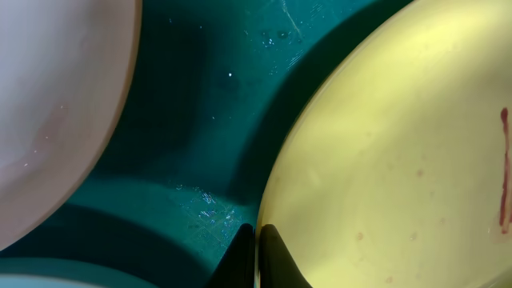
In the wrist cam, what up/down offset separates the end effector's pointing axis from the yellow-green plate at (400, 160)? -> Up: 1.9 centimetres
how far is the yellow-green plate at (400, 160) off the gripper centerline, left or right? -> Right: 6.1 centimetres
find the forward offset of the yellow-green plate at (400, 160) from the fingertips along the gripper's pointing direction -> About 2.4 centimetres
